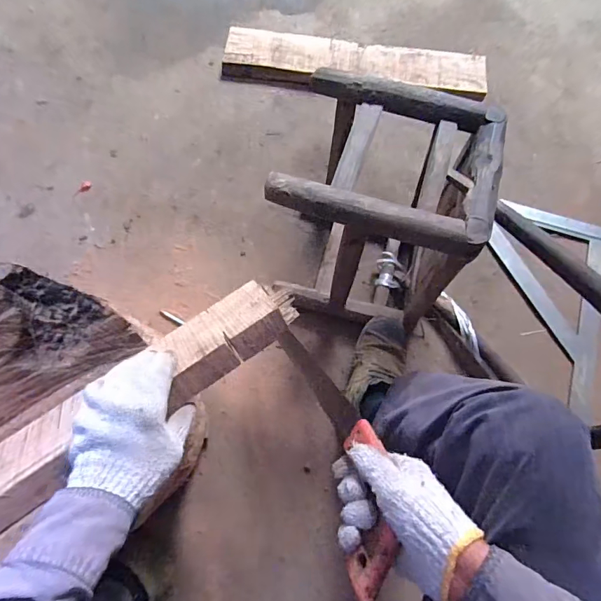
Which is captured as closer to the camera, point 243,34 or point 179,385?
point 179,385

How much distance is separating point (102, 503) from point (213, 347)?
0.178 m

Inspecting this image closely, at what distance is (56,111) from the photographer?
3.398 feet

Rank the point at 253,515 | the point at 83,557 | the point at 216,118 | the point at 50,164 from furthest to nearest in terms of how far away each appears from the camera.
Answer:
the point at 216,118 → the point at 50,164 → the point at 253,515 → the point at 83,557

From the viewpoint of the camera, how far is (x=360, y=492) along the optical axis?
0.385 meters

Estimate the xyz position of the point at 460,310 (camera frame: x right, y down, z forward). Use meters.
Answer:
(0.327, 0.021, 0.858)

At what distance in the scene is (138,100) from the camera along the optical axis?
1.079 metres

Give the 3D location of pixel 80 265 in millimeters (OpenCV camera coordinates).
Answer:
(-478, -77, 913)

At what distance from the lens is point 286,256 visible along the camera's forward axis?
3.107ft

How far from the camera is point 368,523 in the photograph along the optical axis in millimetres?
372

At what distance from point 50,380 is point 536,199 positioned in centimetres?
110.0

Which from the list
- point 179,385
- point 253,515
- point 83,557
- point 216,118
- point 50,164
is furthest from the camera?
point 216,118

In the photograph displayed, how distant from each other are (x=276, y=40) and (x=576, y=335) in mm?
996

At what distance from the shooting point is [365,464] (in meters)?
0.385

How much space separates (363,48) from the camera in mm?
1104

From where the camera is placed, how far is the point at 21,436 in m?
0.491

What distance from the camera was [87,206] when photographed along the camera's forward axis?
0.966 meters

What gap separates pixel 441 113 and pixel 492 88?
64.9cm

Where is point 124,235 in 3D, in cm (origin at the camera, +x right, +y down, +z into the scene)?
(-39.6, -14.7, 94.5)

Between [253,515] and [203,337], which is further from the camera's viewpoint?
[253,515]

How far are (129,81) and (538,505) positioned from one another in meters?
1.236

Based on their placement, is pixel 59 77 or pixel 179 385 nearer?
pixel 179 385

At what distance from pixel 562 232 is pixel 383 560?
0.907 meters
